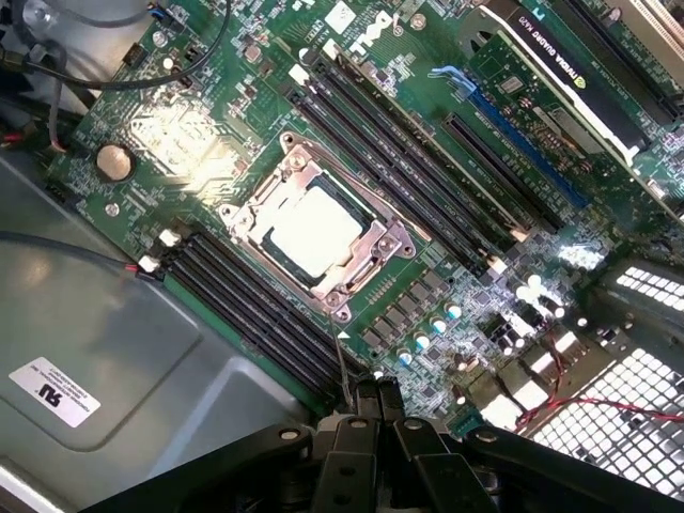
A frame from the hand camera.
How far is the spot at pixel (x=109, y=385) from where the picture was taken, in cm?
17.8 centimetres.
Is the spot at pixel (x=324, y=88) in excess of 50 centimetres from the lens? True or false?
False.
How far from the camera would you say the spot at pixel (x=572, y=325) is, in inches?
9.9 inches.
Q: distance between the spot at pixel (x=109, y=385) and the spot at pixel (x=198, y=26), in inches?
7.5 inches.
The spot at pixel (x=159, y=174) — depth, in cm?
24.7 centimetres.
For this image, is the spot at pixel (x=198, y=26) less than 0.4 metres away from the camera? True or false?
True.
